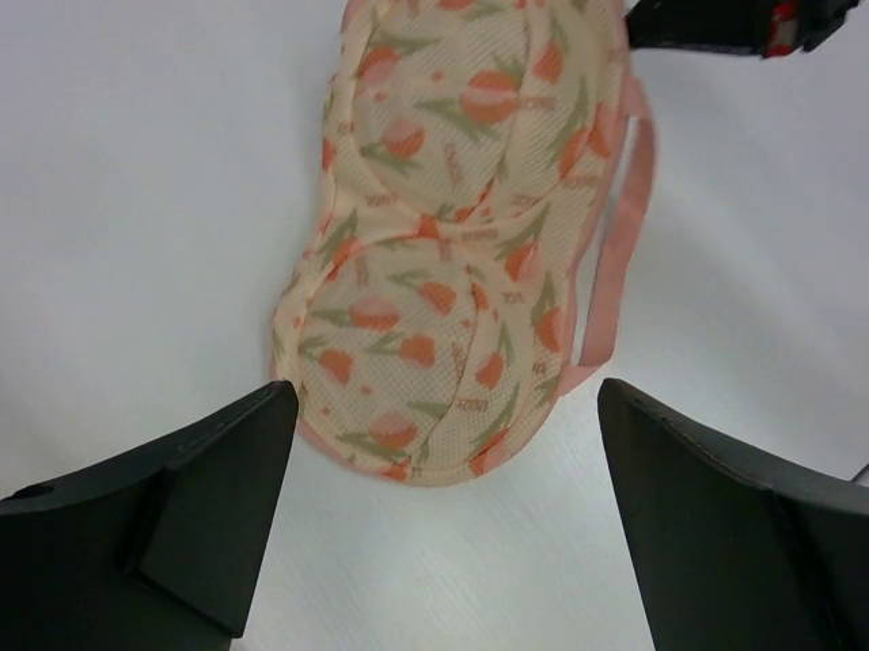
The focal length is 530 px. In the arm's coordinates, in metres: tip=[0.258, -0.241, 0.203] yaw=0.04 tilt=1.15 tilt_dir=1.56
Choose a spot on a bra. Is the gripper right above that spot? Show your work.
Bra: pixel (475, 114)
Where the gripper would land: (413, 436)
Offset right in the picture ≈ 0.027 m
Offset up in the picture ≈ 0.165 m
Picture right, in the arm's axes = (cos(yaw), sin(yaw)) = (cos(0.04), sin(0.04)) = (0.999, 0.040)
Picture up, in the arm's axes = (-sin(yaw), cos(yaw)) = (-0.040, 0.999)
Move = offset right × picture right + offset up × picture up = 0.027 × (0.999, 0.040) + 0.165 × (-0.040, 0.999) = (0.020, 0.166) m
Target = tip + move = (0.258, -0.241) + (0.020, 0.166) = (0.278, -0.075) m
Length of the move = √(0.020² + 0.166²) = 0.167 m
Lined up (within 0.02 m)? 0.167 ≥ 0.02, so no
